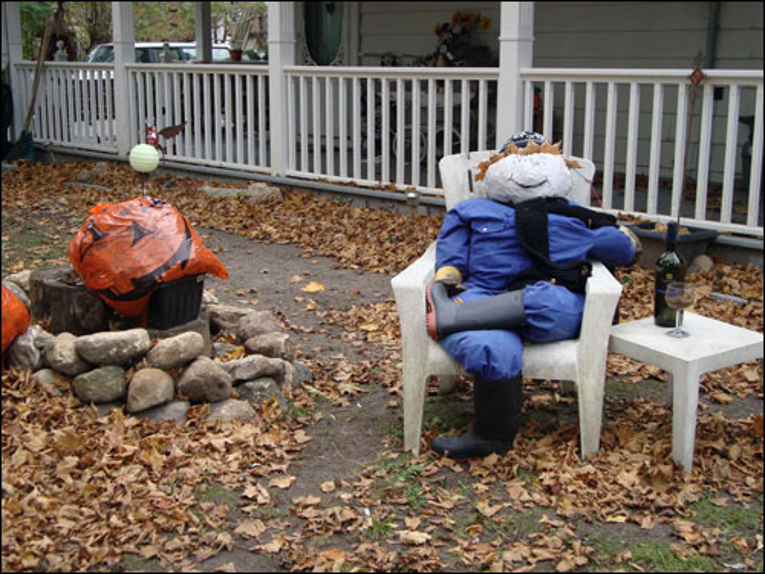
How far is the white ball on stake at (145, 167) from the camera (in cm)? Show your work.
Edges: (160, 151), (141, 194)
Real size ~ 24.8 cm
Size in pixels = sqrt((160 - 141)**2 + (194 - 151)**2) = 47 px
Focal length ~ 970 px
Depth = focal length * real size / size in pixels = 970 * 24.8 / 47 = 511.8 cm
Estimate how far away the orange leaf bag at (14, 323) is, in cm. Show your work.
Edges: (4, 282), (4, 354)
Real size ~ 31.9 cm
Size in pixels = 354 - 282 = 72 px
Depth = focal length * real size / size in pixels = 970 * 31.9 / 72 = 429.8 cm
